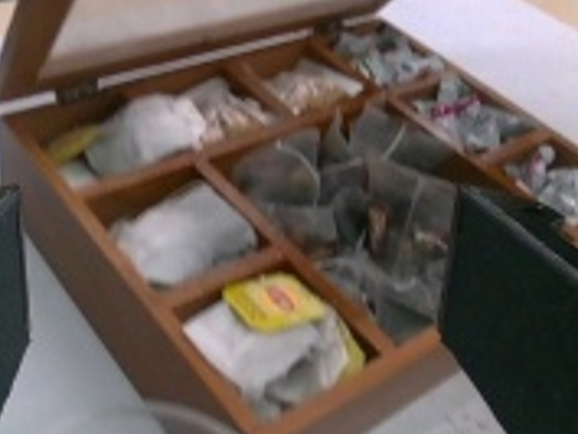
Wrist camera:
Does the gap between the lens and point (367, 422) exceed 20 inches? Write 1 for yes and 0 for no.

0

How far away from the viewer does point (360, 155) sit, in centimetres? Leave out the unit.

35.1

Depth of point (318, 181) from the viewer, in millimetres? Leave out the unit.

342

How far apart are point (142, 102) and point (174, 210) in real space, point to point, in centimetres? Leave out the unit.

7.2

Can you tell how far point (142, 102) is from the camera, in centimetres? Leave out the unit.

33.0

